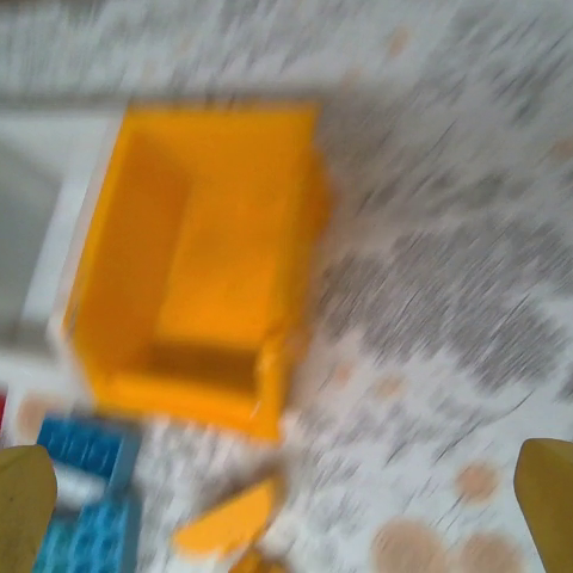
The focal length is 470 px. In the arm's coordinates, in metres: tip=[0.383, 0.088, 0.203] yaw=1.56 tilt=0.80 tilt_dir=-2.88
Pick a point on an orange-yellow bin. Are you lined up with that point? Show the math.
Orange-yellow bin: pixel (192, 275)
Going straight down, the gripper lands at: (372, 448)
Gap right in the picture: about -0.114 m
Gap up in the picture: about 0.118 m
Picture right, in the arm's axes = (cos(yaw), sin(yaw)) = (cos(1.56), sin(1.56)) = (0.011, 1.000)
Picture up, in the arm's axes = (-sin(yaw), cos(yaw)) = (-1.000, 0.011)
Move = gap right * picture right + gap up * picture up = -0.114 * (0.011, 1.000) + 0.118 * (-1.000, 0.011) = (-0.119, -0.113) m
New position = tip + move = (0.383, 0.088) + (-0.119, -0.113) = (0.264, -0.025) m
Distance to move = sqrt((-0.119)^2 + (-0.113)^2) = 0.164 m
Lined up (within 0.02 m)? 0.164 >= 0.02, so no
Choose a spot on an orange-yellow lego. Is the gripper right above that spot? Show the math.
Orange-yellow lego: pixel (227, 519)
Going straight down, the gripper lands at: (372, 448)
Gap right in the picture: about -0.077 m
Gap up in the picture: about -0.035 m
Picture right, in the arm's axes = (cos(yaw), sin(yaw)) = (cos(1.56), sin(1.56)) = (0.011, 1.000)
Picture up, in the arm's axes = (-sin(yaw), cos(yaw)) = (-1.000, 0.011)
Move = gap right * picture right + gap up * picture up = -0.077 * (0.011, 1.000) + (-0.035) * (-1.000, 0.011) = (0.034, -0.077) m
New position = tip + move = (0.383, 0.088) + (0.034, -0.077) = (0.417, 0.011) m
Distance to move = sqrt(0.034^2 + (-0.077)^2) = 0.084 m
Lined up (within 0.02 m)? 0.084 >= 0.02, so no
